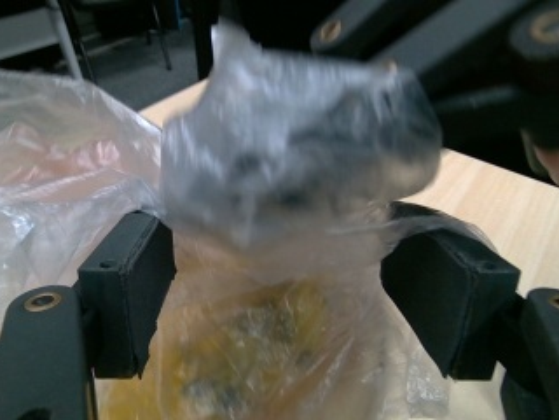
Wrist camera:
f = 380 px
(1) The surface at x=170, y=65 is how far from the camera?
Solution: 201.0 cm
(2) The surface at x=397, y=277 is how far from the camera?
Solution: 10.0 cm
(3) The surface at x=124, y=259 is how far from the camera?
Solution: 7.3 cm
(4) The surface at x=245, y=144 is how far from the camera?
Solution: 6.0 cm
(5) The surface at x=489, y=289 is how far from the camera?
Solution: 7.2 cm
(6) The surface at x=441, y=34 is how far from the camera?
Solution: 7.4 cm
